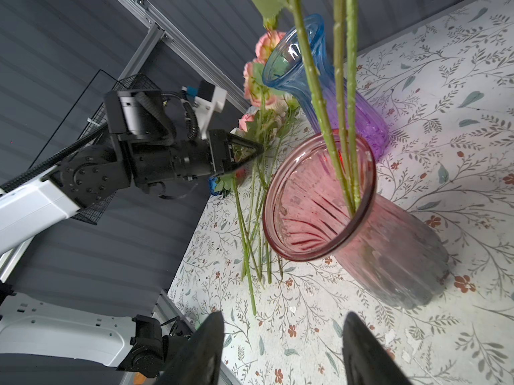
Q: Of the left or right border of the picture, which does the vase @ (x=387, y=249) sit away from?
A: left
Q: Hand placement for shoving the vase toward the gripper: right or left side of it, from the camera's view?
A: right
